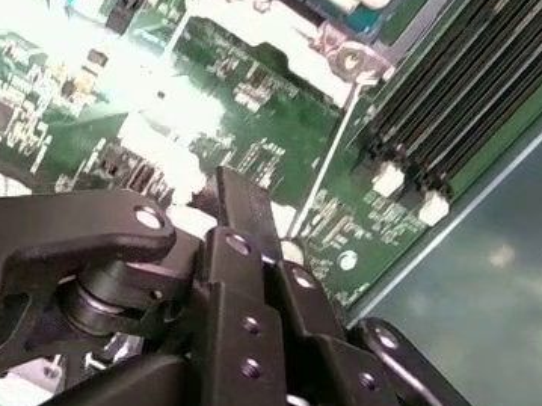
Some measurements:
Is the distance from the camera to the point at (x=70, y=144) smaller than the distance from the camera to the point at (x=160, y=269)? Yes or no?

no

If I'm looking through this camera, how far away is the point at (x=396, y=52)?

Close to 21.0 centimetres.

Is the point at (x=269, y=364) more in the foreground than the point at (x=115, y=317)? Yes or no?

yes

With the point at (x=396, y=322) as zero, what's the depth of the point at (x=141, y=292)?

I'd say -12.1 centimetres.

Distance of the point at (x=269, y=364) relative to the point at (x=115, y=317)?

Around 3.6 centimetres, point to point.

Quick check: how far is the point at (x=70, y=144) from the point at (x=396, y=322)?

I get 14.1 centimetres.

